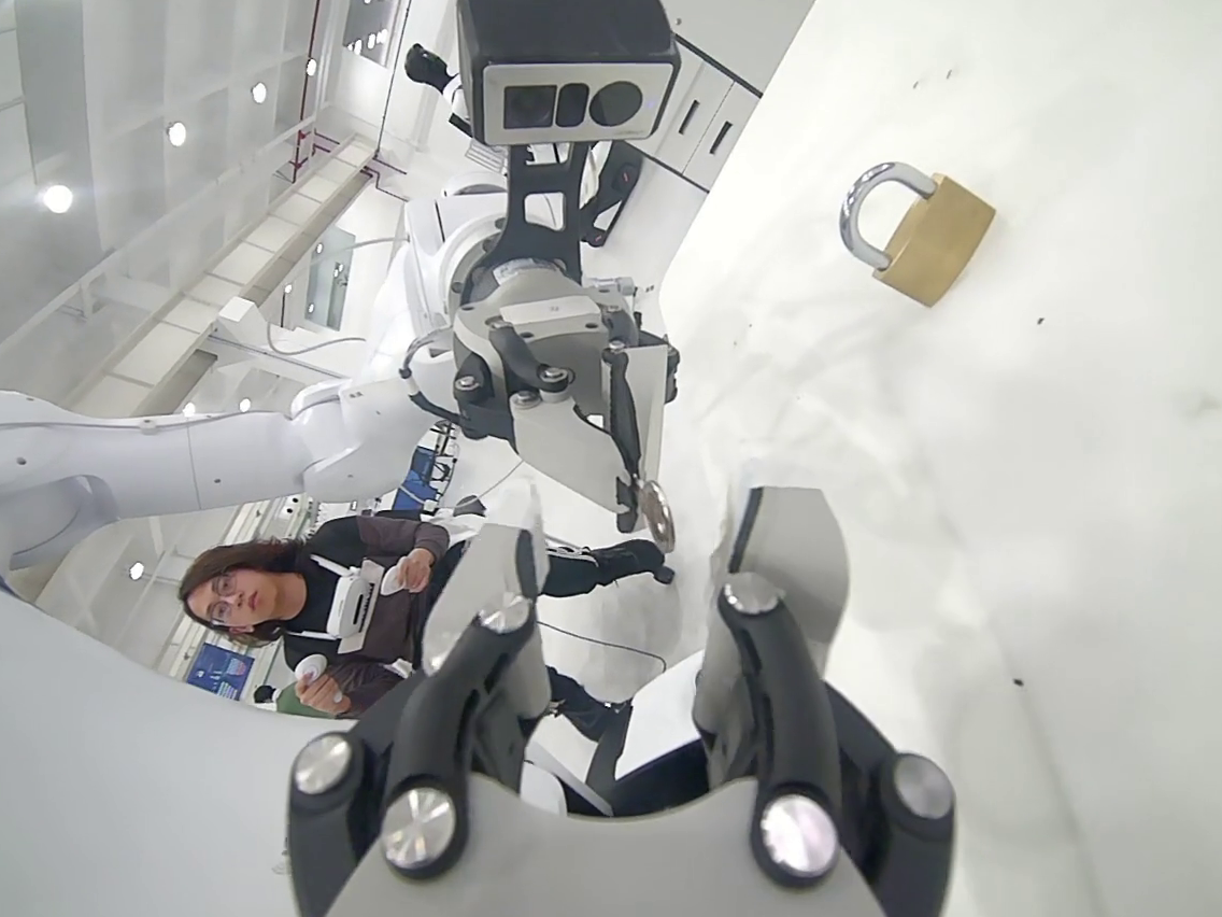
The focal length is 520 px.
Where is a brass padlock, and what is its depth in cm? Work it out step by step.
Location: (940, 231)
Edges: (848, 192), (968, 260)
Apparent size = sqrt((968 - 848)**2 + (260 - 192)**2) = 138 px
True size ~ 5.7 cm
Depth = focal length * true size / apparent size = 520 * 5.7 / 138 = 21.5 cm
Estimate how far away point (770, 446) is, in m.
0.30
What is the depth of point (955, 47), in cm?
24.2
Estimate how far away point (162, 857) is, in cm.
28.3
